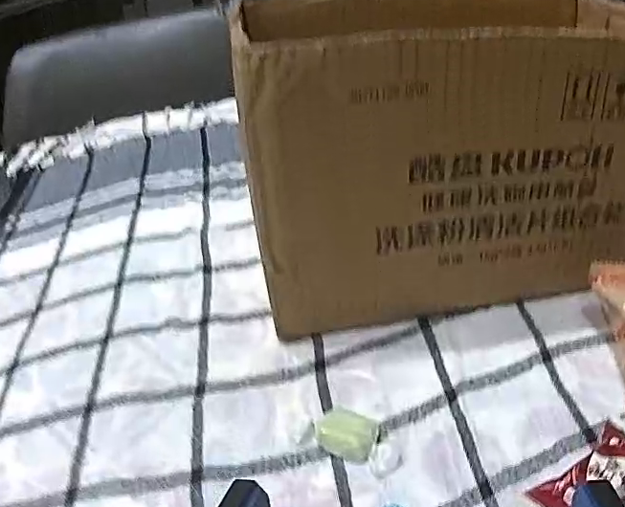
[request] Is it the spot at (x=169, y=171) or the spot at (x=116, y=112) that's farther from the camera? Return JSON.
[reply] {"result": "spot at (x=116, y=112)"}
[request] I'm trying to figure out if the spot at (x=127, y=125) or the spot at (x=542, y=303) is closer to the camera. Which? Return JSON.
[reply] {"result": "spot at (x=542, y=303)"}
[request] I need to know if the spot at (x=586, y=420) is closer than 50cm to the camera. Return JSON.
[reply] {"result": true}
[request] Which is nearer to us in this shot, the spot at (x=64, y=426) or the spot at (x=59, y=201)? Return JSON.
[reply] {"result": "spot at (x=64, y=426)"}
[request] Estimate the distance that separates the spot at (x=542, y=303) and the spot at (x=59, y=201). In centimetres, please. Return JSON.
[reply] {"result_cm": 40.3}
